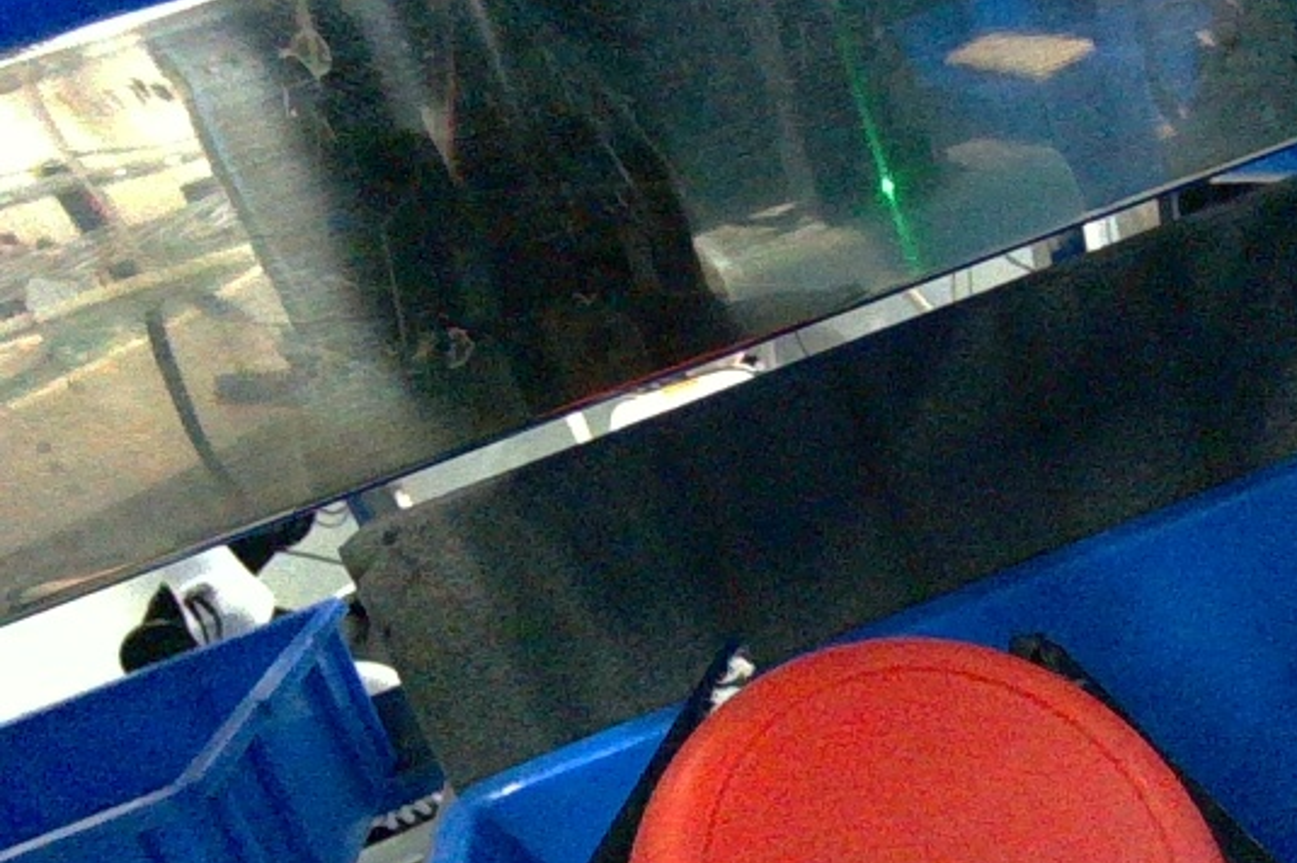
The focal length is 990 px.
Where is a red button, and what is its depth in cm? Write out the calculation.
Position in the image: (934, 842)
Opposite edges: (641, 824), (1206, 824)
Apparent span = 1206 - 641 = 565 px
True span ≈ 3.6 cm
Depth = focal length * true span / apparent span = 990 * 3.6 / 565 = 6.3 cm
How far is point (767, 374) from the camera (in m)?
0.394
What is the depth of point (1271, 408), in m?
0.432
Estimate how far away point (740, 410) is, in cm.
39.1
